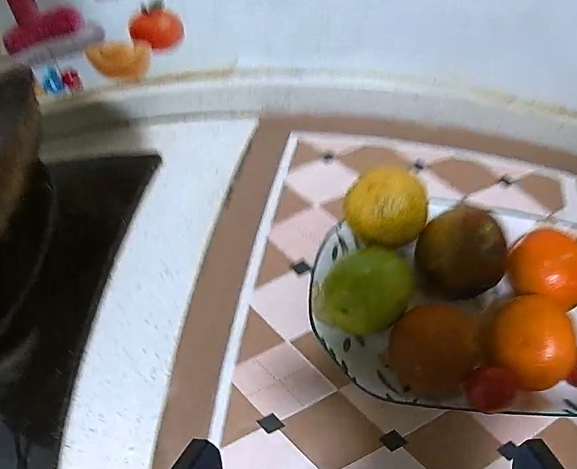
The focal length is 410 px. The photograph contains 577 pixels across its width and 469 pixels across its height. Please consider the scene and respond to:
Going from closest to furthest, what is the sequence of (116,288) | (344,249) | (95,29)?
1. (344,249)
2. (116,288)
3. (95,29)

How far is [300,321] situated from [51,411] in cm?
22.2

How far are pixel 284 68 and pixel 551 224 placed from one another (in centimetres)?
28.9

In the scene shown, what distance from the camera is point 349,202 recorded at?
26.6 cm

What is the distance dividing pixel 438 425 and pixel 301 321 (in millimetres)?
121

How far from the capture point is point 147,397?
27.7 centimetres

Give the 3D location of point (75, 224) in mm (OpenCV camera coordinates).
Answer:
(-217, -21, 379)

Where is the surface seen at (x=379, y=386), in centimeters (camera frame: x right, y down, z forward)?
(5.5, 9.2, 23.4)

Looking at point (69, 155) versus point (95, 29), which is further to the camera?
point (69, 155)

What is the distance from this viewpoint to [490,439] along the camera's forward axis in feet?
0.729

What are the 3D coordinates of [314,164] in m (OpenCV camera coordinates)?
(0.022, -0.064, 0.373)

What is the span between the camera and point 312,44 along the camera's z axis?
357mm

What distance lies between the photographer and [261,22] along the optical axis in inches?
13.63

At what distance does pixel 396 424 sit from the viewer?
240 millimetres

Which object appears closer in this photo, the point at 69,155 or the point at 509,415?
the point at 509,415

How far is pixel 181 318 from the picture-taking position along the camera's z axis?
1.008ft

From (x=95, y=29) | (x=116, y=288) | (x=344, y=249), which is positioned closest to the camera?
(x=344, y=249)

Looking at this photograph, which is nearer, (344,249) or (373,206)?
(373,206)

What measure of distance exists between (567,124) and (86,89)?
52.9 centimetres

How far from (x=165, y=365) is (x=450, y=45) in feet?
1.157

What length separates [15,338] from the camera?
0.316m

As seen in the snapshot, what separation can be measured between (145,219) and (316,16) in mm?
236

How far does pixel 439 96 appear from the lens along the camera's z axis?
1.173ft
